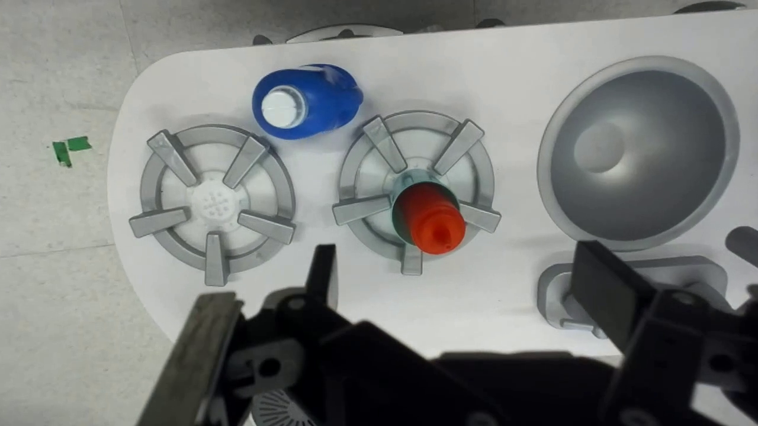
If the robot finishes with the white cap at (283, 107) and moves on to the bottle at (437, 228), is its sideways motion in the image to the right or left? right
Turn the image upside down: which of the bottle at (437, 228) or the white cap at (283, 107) would now appear lower? the white cap
To set a block down between the white cap at (283, 107) and the bottle at (437, 228) in the image, which side of the bottle at (437, 228) should it go on, right or left? left
With y measured upward from the image's bottom edge, which of the white cap at (283, 107) or the bottle at (437, 228) comes first when sorting by y descending? the white cap
